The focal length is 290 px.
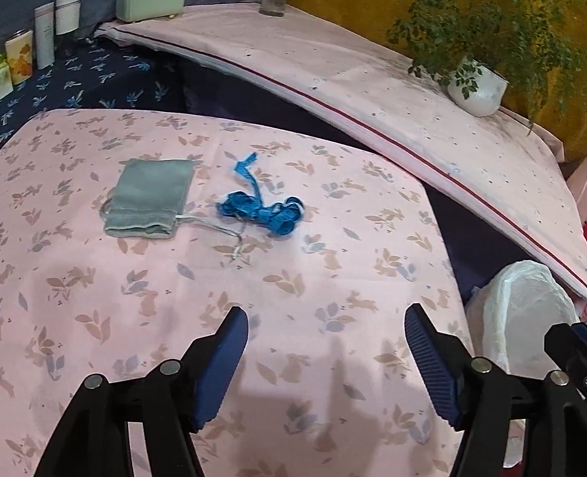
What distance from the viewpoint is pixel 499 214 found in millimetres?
346

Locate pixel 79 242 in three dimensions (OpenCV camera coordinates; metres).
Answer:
(-0.197, 0.005, 0.210)

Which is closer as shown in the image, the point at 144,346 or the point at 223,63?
the point at 144,346

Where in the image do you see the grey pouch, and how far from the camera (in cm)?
(150, 198), 24.8 cm

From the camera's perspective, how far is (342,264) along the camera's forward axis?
0.26m

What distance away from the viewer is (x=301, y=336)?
0.21 meters

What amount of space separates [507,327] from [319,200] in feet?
1.24

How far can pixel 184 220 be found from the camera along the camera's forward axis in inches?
9.98

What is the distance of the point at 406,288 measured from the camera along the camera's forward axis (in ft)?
0.85

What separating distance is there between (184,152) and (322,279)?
211 millimetres

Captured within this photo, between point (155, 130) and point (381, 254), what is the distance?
1.021 feet

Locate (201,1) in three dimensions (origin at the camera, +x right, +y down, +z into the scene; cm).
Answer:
(-36.3, -84.5, 74.4)

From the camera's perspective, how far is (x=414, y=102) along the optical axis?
19.66 inches

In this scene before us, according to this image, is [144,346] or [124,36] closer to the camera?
[144,346]

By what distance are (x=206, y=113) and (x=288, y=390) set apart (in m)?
0.71

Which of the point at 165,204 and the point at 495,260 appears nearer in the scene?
the point at 165,204

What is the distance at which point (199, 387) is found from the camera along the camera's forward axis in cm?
7.0

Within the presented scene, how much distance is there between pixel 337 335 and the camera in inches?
8.57

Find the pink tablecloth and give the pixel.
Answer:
(66, 303)
